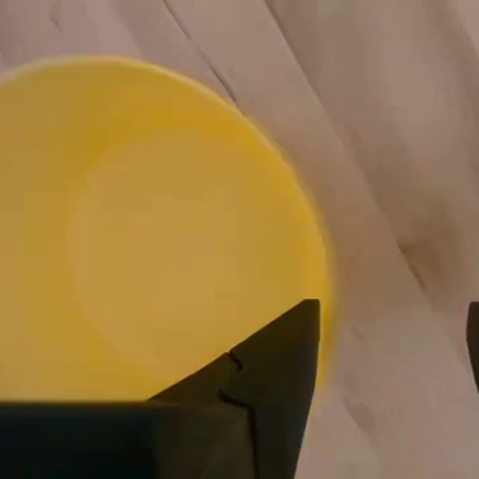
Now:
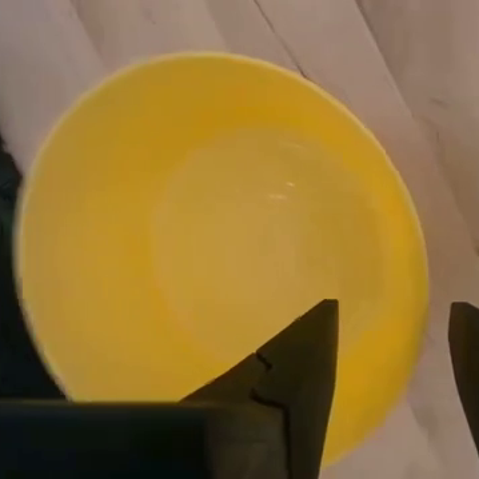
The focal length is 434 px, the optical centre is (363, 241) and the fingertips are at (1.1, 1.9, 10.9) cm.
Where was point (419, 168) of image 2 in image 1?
[339, 169]
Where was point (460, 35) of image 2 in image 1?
[371, 37]
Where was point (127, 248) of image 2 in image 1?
[34, 260]
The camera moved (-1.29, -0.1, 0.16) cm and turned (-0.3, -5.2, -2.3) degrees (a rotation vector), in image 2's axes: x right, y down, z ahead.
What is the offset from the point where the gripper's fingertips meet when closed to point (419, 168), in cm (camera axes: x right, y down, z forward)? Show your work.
Same point in image 1: (339, 169)
Lens distortion: small
Corrected for the turn = (339, 169) rotated by (0.3, 5.2, 2.3) degrees = (381, 167)
Shift in x = 381 - 419 = -38 px
Pixels from centre = 381 - 363 = 18 px
Depth = (focal length * move right - pixels from centre * move ahead) / shift = (434 * (-1.29) - 18 * 0.16) / (-38) = (-559.86 - 2.88) / (-38) = -562.74 / (-38) = 14.8 cm
Right of the camera = (x - centre x) * depth / focal length = (419 - 363) * 14.8 / 434 = 1.9 cm
Down from the camera = (y - centre y) * depth / focal length = (168 - 241) * 14.8 / 434 = -2.5 cm
Offset = (right, down, depth) - fingertips = (1.9, -2.5, 14.8) - (1.1, 1.9, 10.9) = (0.8, -4.4, 3.9) cm
Between the fingers? no
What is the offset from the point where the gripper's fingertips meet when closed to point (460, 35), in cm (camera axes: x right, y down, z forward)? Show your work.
Same point in image 1: (371, 37)
Lens distortion: small
Corrected for the turn = (371, 37) rotated by (0.3, 5.2, 2.3) degrees = (419, 34)
Shift in x = 419 - 460 = -41 px
Pixels from centre = 419 - 363 = 56 px
Depth = (focal length * move right - pixels from centre * move ahead) / shift = (434 * (-1.29) - 56 * 0.16) / (-41) = (-559.86 - 8.96) / (-41) = -568.82 / (-41) = 13.9 cm
Right of the camera = (x - centre x) * depth / focal length = (460 - 363) * 13.9 / 434 = 3.1 cm
Down from the camera = (y - centre y) * depth / focal length = (35 - 241) * 13.9 / 434 = -6.6 cm
Offset = (right, down, depth) - fingertips = (3.1, -6.6, 13.9) - (1.1, 1.9, 10.9) = (2.0, -8.5, 3.0) cm
Between the fingers? no
